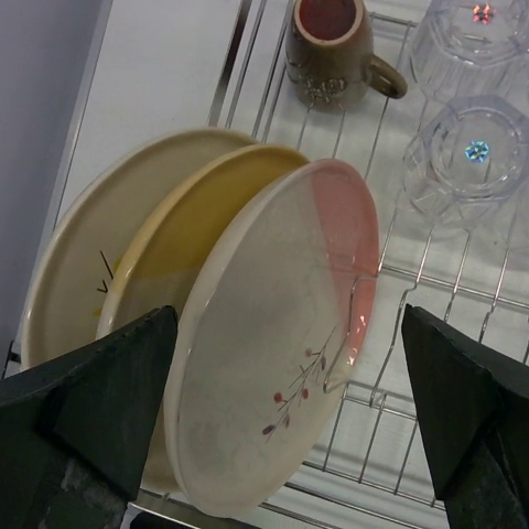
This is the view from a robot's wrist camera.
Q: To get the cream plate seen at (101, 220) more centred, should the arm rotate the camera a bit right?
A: No.
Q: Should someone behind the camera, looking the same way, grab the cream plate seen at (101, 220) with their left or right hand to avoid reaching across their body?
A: Left.
